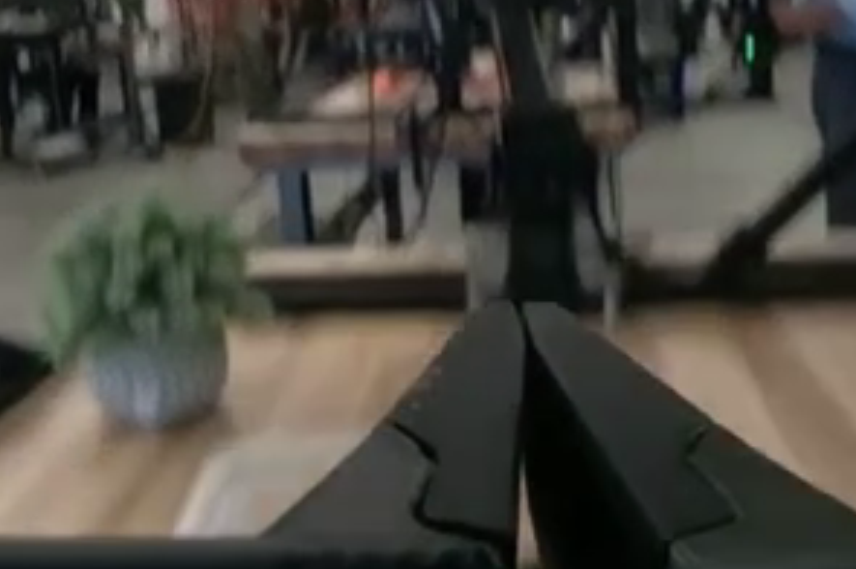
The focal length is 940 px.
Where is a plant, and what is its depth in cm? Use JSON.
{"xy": [146, 265], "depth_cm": 58.2}
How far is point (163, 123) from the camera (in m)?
5.401
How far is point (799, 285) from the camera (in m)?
0.792
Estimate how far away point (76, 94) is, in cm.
542.6
